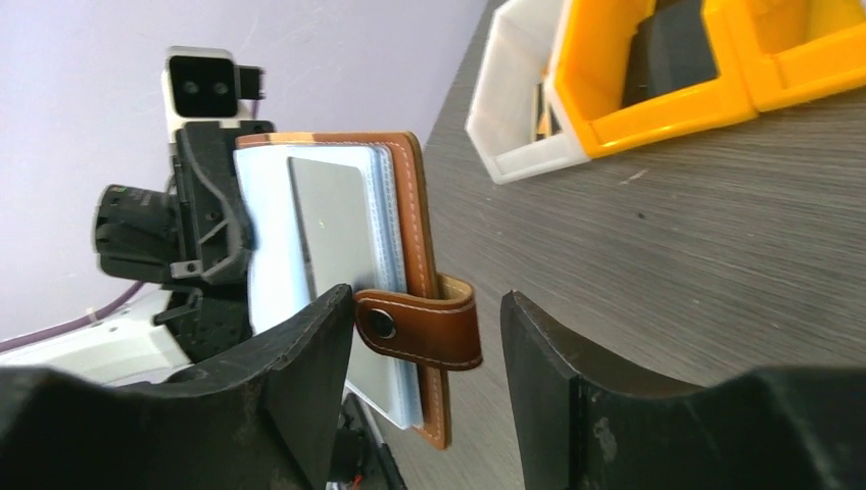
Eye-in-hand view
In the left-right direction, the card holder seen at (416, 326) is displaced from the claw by 0.2 centimetres left.
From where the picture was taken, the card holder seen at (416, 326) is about 12.4 centimetres away.
